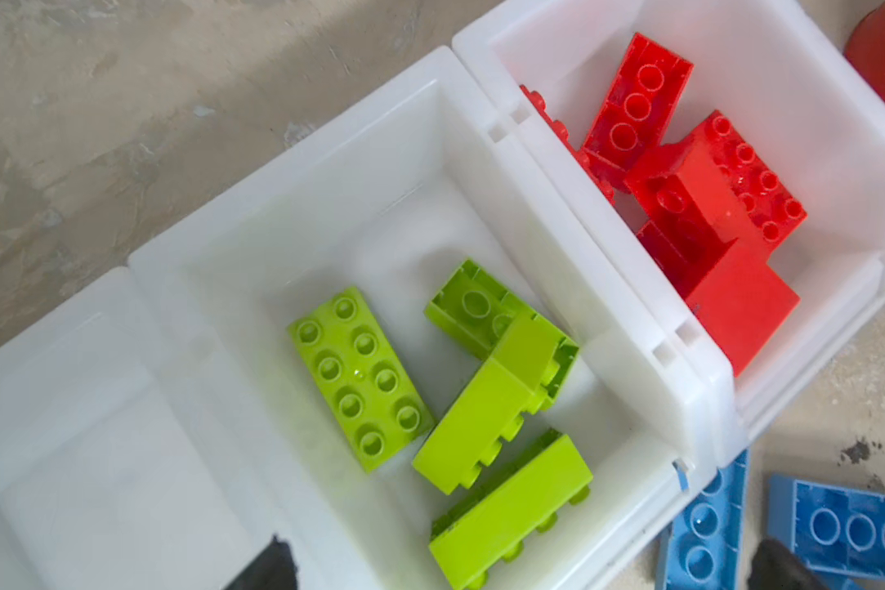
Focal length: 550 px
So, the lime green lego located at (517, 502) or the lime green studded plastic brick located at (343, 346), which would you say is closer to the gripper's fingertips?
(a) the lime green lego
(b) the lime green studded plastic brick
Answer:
a
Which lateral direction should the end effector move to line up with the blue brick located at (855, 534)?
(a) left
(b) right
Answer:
b
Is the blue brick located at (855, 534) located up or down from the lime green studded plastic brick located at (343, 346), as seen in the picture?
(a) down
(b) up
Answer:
a
